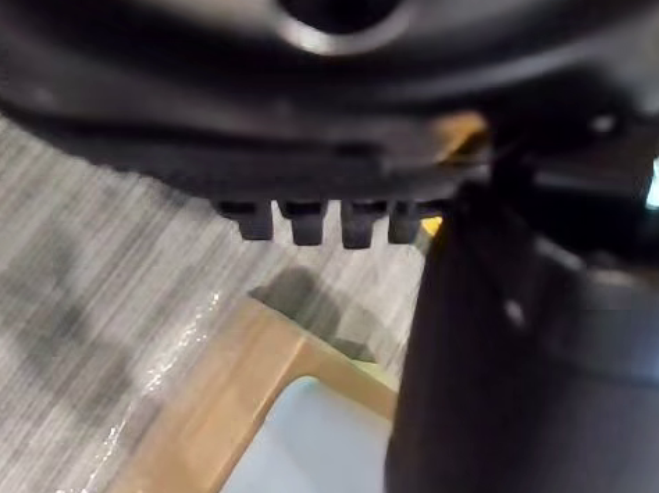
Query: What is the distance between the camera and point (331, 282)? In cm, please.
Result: 86.0 centimetres
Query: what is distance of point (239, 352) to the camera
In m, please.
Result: 0.641 metres
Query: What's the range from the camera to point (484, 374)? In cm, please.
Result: 4.7 centimetres
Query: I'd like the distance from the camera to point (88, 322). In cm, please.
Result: 63.7 centimetres
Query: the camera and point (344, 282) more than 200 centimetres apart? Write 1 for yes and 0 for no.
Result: 0
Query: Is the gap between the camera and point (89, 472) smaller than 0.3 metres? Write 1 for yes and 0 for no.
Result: 0
